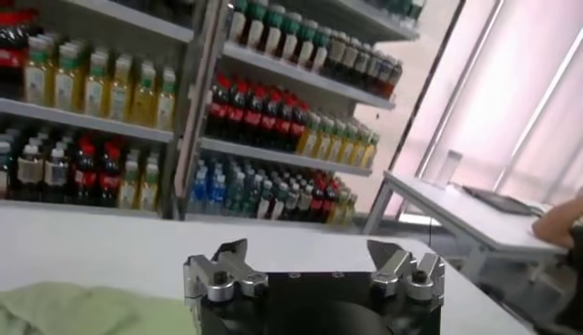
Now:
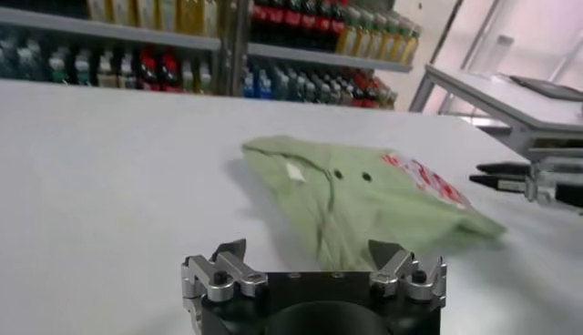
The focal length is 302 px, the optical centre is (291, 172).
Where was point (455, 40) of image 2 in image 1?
[410, 148]
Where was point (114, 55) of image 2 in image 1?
[49, 137]
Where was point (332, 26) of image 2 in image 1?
[293, 129]
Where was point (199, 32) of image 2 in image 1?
[152, 124]
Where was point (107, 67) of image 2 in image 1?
[35, 151]
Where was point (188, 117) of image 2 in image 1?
[65, 252]
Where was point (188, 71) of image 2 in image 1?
[133, 161]
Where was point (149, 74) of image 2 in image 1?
[85, 161]
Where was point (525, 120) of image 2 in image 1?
[483, 240]
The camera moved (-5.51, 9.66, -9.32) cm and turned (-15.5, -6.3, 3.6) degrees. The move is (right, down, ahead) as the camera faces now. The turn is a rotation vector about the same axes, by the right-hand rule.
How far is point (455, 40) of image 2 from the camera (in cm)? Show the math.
In image 1: (410, 148)
Lens distortion: small
Corrected for the turn = (410, 148) rotated by (15.5, 6.3, -3.6) degrees = (455, 48)
Shift in y = 48 - 40 = 8 px, too small to triangulate
Estimated depth: about 240.6 cm
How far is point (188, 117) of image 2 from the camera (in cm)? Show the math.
In image 1: (65, 252)
Lens distortion: small
Corrected for the turn = (65, 252) rotated by (15.5, 6.3, -3.6) degrees = (122, 177)
Shift in x = 122 - 188 = -66 px
Pixels from centre = 122 - 291 = -169 px
Depth = (focal length * move right - pixels from centre * move ahead) / shift = (302 * (-5.51) - (-169) * (-9.32)) / (-66) = (-1664.02 - 1575.08) / (-66) = -3239.1 / (-66) = 49.1 cm
